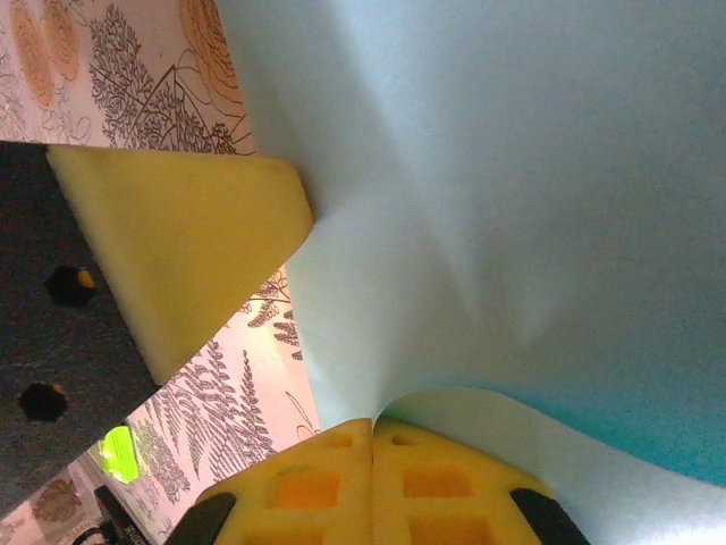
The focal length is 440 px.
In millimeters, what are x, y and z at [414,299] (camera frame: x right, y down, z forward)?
(8, 5, 77)

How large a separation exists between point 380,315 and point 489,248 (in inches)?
1.08

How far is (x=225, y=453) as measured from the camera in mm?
167

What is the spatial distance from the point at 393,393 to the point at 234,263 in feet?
0.132

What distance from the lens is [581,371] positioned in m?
0.060

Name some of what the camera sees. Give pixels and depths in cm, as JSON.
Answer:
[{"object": "sheet", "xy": [511, 193], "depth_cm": 5.9}]

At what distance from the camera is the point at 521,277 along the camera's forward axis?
62mm

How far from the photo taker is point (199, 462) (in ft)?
0.633

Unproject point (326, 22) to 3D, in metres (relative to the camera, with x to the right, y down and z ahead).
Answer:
(-0.007, -0.041, 0.072)

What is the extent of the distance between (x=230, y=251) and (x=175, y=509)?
24.8 centimetres

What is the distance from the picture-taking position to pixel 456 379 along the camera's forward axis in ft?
0.248

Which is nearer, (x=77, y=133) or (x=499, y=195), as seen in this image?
(x=499, y=195)

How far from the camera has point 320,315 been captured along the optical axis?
9.7 centimetres

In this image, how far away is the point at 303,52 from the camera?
7.7cm

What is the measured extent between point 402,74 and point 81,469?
596 mm

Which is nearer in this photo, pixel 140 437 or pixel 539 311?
pixel 539 311

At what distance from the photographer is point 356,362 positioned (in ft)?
0.306

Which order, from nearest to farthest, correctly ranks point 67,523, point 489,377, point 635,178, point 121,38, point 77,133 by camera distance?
point 635,178
point 489,377
point 121,38
point 77,133
point 67,523
